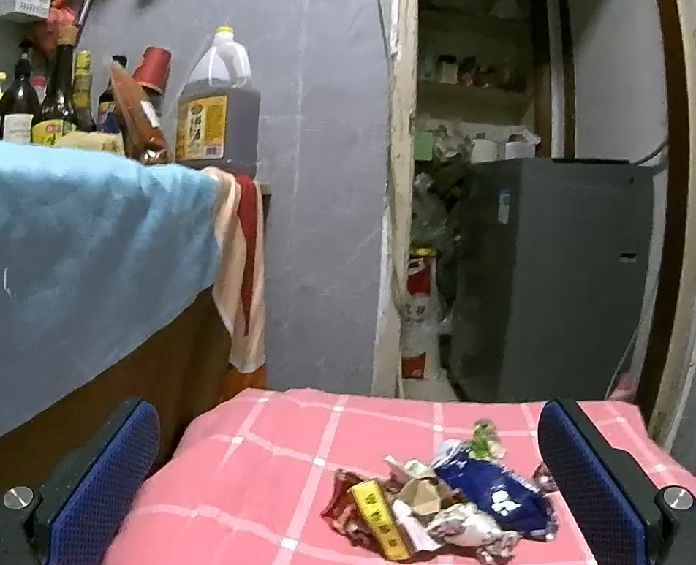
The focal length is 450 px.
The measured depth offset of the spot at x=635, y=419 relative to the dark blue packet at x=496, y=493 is 13.8 cm.
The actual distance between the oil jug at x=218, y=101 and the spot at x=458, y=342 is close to 130.7 cm.
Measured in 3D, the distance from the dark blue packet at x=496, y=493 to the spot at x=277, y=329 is 58.8 cm.
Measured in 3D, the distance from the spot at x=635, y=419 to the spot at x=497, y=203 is 93.8 cm.
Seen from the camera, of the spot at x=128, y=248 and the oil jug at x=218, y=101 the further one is the oil jug at x=218, y=101.
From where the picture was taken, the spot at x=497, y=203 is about 127.5 cm away.
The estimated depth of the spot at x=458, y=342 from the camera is 164.4 cm.
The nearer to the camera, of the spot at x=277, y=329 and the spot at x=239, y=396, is the spot at x=239, y=396.
